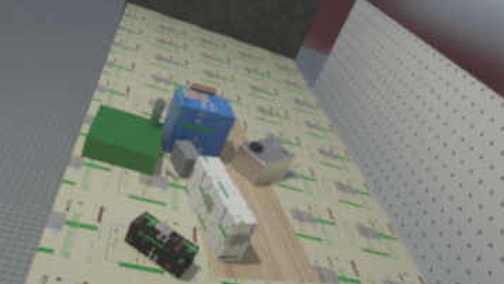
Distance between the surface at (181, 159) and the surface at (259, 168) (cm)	18.1 cm
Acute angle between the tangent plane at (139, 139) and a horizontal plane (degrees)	0°
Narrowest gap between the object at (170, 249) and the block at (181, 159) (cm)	19.5 cm
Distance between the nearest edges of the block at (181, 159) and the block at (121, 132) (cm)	3.0 cm
